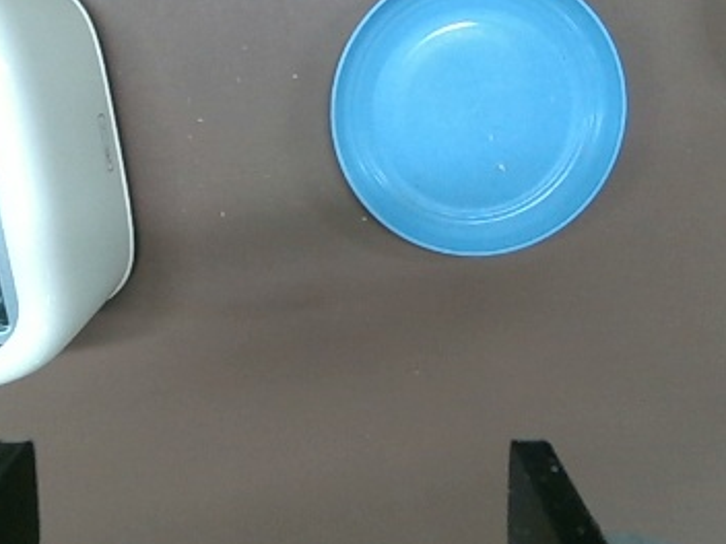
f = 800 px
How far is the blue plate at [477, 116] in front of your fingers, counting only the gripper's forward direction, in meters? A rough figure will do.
0.40

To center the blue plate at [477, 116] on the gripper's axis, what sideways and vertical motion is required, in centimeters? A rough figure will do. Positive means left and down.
[-11, -5]

